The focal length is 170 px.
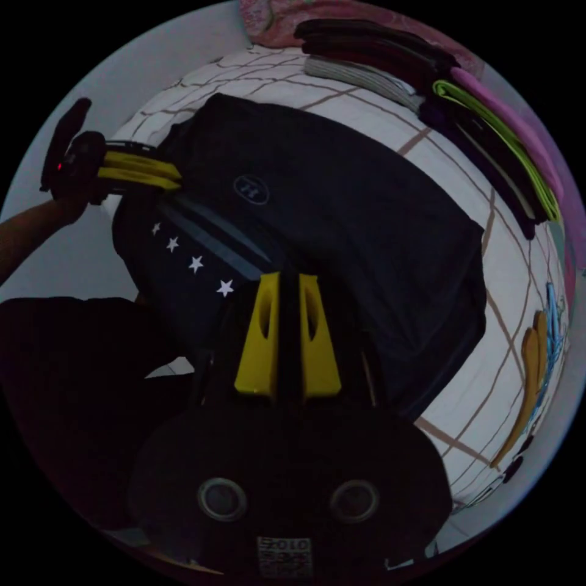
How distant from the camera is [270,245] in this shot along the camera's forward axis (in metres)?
0.244

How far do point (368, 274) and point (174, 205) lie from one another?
368 millimetres

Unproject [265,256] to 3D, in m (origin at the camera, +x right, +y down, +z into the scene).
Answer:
(-0.038, -0.064, 0.244)

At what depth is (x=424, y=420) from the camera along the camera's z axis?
0.206 meters

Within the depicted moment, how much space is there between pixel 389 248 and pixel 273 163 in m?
0.244

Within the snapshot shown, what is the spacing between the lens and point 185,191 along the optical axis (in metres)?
0.253

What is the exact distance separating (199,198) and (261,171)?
0.400 ft

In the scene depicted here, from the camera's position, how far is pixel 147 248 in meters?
0.266

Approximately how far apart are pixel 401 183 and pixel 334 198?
134 mm

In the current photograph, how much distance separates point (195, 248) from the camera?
251mm

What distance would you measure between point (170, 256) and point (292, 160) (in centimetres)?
27.6

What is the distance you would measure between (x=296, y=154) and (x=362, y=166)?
0.120m

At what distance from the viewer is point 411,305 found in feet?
0.716

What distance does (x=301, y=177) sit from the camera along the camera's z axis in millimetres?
242

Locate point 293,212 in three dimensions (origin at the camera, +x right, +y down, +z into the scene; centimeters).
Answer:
(0.2, -13.4, 24.2)

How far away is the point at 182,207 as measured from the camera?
25.3 cm

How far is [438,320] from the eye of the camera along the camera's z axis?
204mm

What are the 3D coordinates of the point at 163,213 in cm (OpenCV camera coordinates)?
(-25.4, -17.2, 25.7)
